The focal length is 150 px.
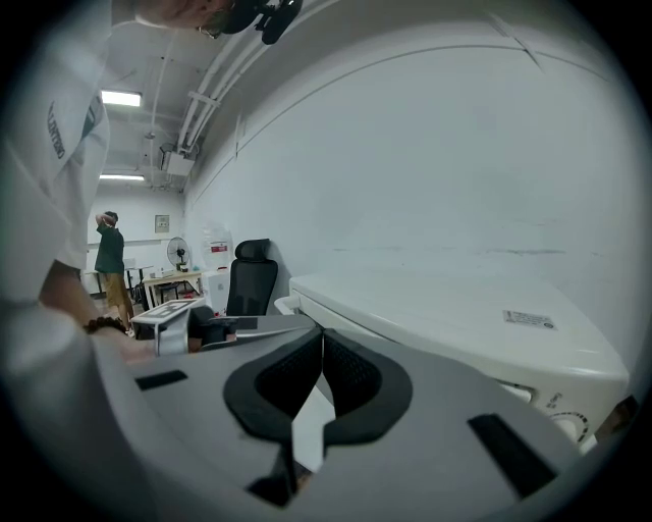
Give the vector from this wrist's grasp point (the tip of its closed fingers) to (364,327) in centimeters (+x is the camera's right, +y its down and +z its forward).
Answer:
(4.8, 2.0, 3.6)

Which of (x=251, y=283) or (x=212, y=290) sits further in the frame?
(x=212, y=290)

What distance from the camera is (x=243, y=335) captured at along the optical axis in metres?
0.110

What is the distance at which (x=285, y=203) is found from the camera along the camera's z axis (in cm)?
95.2

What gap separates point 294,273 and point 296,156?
0.749m

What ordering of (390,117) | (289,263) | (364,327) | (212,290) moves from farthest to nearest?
(212,290) > (289,263) > (390,117) > (364,327)

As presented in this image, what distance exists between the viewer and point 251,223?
1.220 m

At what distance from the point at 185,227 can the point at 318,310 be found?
4.619m

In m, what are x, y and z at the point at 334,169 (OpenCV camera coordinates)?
(0.058, -0.442, 0.732)

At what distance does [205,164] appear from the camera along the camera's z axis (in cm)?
219.9

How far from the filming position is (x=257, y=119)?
118.7cm

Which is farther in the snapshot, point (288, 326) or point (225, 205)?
point (225, 205)

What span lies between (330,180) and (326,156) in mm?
154

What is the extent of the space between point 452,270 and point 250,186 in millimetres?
1508

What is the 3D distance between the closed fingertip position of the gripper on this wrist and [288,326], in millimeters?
37

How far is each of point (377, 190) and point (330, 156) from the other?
33.6cm

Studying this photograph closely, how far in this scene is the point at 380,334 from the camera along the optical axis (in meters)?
0.126

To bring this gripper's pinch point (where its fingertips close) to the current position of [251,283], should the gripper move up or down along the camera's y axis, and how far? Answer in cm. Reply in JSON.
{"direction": "down", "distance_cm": 15.0}

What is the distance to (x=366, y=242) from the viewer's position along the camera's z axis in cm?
66.8

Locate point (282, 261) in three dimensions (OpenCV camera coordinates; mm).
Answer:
(-271, 41, 1001)

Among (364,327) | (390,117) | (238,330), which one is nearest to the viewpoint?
(238,330)

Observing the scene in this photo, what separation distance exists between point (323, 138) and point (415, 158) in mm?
524

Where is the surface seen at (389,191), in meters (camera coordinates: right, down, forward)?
(0.278, -0.270, 0.590)

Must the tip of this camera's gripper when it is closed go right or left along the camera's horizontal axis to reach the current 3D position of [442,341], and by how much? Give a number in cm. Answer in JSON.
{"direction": "right", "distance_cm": 8.9}

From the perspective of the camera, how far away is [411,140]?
1.665ft

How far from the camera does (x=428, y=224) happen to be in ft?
1.689

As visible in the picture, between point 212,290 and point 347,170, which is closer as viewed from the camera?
point 347,170
